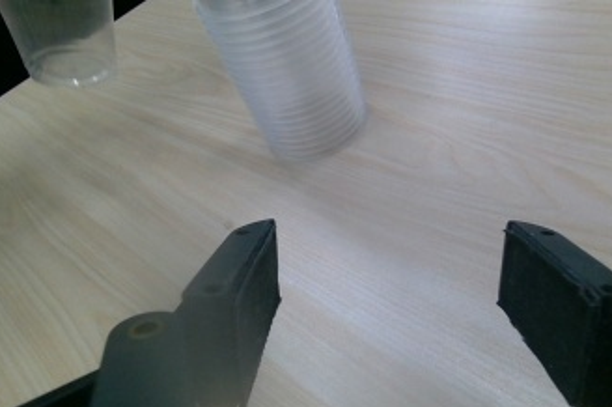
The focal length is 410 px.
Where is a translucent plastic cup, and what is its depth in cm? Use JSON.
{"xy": [280, 40], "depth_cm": 19.6}
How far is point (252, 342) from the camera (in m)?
0.081
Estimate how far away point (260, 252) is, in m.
0.088
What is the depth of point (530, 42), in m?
0.265
